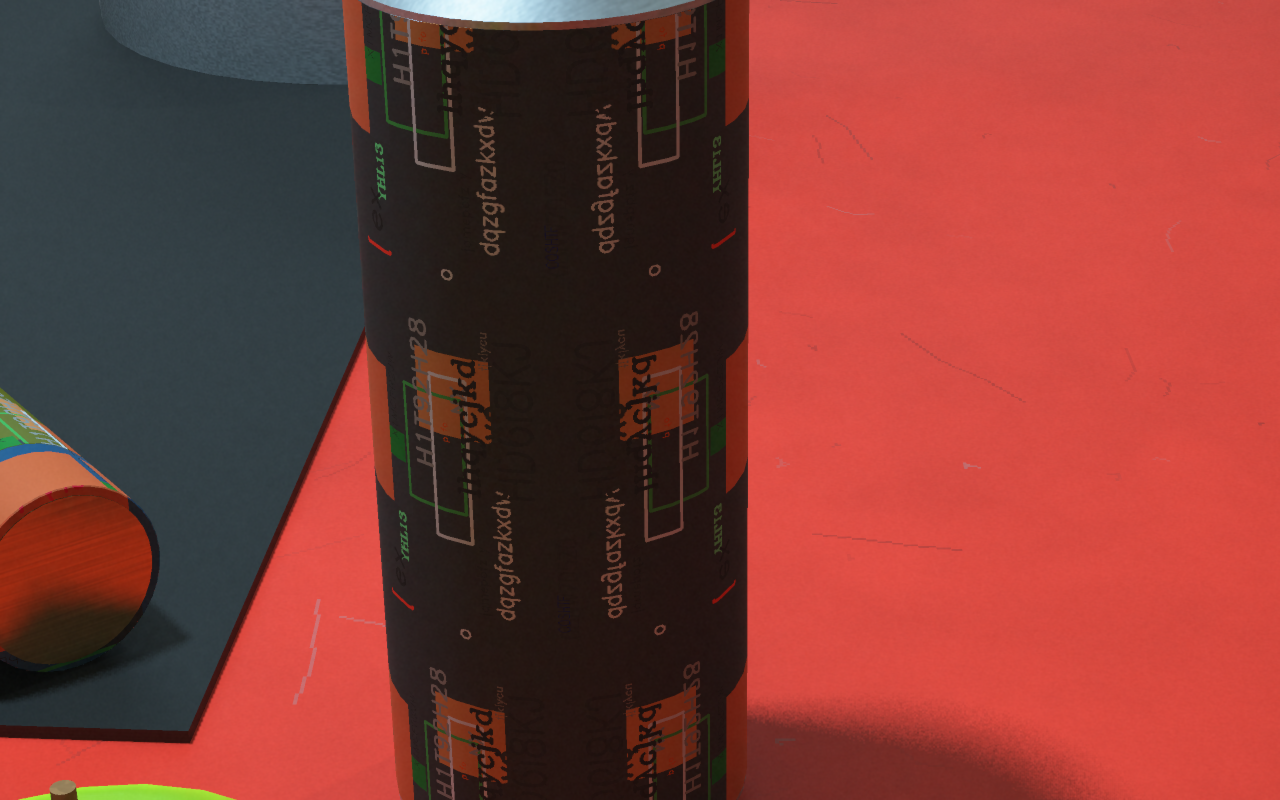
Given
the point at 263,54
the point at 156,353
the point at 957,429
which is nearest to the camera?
the point at 957,429

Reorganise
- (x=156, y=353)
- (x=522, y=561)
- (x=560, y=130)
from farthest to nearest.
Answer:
(x=156, y=353), (x=522, y=561), (x=560, y=130)

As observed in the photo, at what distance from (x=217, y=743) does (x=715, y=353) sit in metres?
0.12

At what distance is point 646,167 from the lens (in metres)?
0.32

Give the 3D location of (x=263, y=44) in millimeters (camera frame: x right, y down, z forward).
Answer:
(-101, -96, 680)

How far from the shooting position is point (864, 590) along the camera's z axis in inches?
17.29

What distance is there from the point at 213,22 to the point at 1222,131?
269 mm

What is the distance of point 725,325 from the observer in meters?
0.34

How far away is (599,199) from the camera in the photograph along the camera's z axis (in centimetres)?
31.6

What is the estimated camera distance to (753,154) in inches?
25.01

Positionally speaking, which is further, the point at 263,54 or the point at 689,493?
the point at 263,54

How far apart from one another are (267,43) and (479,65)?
0.38 meters

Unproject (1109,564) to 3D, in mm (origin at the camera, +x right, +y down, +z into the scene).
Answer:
(83, 29, 446)

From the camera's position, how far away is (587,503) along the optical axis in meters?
0.34

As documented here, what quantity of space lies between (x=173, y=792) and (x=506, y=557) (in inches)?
3.12

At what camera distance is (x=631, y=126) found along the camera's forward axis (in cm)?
31.4

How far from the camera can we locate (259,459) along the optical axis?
48.3 cm

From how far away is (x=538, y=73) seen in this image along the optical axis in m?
0.31

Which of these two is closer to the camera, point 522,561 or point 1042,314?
point 522,561

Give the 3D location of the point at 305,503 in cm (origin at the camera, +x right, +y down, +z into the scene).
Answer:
(-6.2, 1.9, 47.1)

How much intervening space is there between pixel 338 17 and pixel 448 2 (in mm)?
373

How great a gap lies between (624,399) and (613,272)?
1.8 cm
